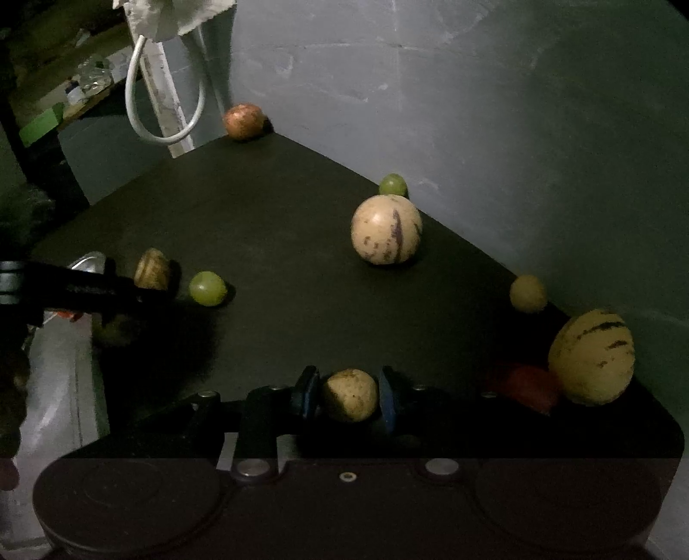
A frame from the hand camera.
When it comes to actual width, the wider of the tan round fruit at column 386, row 224 and the smooth green fruit at column 206, row 286 is the tan round fruit.
In this photo, the way the smooth green fruit at column 206, row 286 must go, left or right, to reach the striped yellow melon at column 592, row 350 is right.
Looking at the image, the tan round fruit at column 386, row 224 is positioned relative to the striped yellow melon at column 592, row 350 in this vertical direction: up.
Along the camera's depth axis, the smooth green fruit at column 206, row 286 relative to the striped yellow melon at column 592, row 350 is farther.
In terms of distance from the viewer, the tan round fruit at column 386, row 224 is, compared with the striped yellow melon at column 592, row 350, farther.
Since the tan round fruit at column 386, row 224 won't move, the smooth green fruit at column 206, row 286 must go to the right in the image to meet it.
